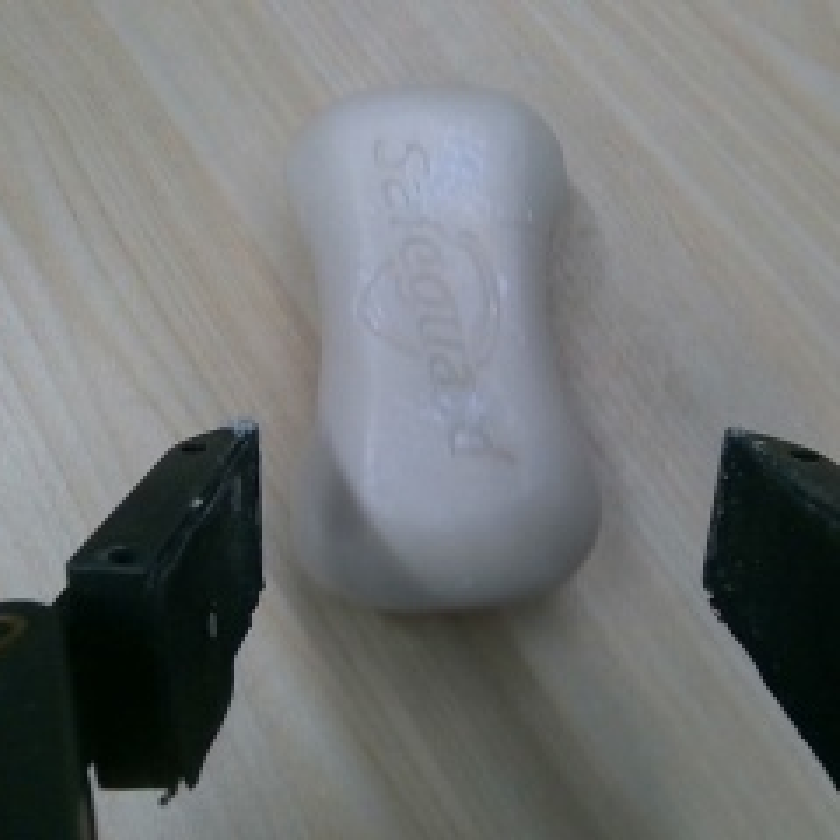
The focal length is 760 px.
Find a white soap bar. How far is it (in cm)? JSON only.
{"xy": [446, 498], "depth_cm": 11.5}
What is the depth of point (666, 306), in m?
0.154
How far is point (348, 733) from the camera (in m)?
0.137
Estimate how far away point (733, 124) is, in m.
0.162
